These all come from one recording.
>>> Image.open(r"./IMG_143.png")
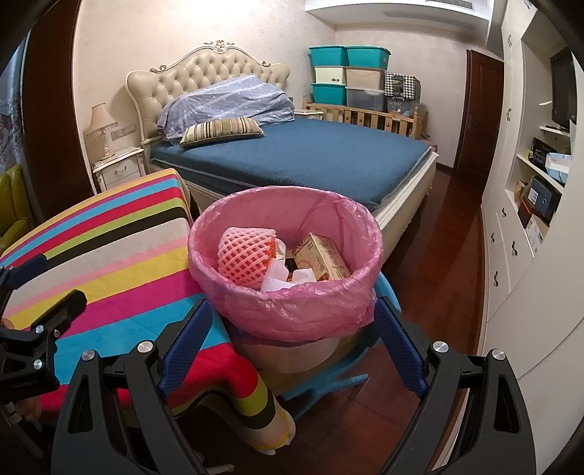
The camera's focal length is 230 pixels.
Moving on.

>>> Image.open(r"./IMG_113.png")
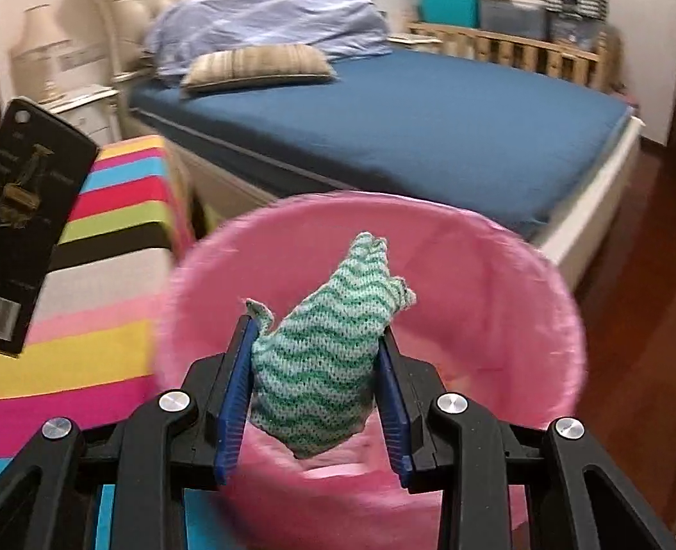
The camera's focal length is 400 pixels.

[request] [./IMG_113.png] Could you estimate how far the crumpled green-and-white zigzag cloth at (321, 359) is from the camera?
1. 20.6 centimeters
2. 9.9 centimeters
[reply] 2
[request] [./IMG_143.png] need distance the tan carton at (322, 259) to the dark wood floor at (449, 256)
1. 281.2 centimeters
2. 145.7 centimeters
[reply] 2
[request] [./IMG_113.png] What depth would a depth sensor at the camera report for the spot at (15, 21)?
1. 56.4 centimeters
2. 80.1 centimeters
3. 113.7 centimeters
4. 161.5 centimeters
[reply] 3
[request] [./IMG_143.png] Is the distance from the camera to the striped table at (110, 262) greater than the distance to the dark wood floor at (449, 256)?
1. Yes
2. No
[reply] 2
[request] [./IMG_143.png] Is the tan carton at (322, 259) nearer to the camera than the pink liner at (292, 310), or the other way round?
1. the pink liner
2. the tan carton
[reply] 1
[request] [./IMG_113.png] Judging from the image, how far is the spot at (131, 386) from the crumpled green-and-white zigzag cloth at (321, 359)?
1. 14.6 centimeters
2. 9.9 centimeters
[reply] 1
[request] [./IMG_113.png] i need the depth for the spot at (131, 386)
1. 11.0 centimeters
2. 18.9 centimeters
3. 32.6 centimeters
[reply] 2
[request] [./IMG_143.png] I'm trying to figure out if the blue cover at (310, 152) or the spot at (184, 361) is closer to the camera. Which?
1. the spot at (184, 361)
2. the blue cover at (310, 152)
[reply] 1
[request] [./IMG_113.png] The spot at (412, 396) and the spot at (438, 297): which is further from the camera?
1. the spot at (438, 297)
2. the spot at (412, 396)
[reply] 1
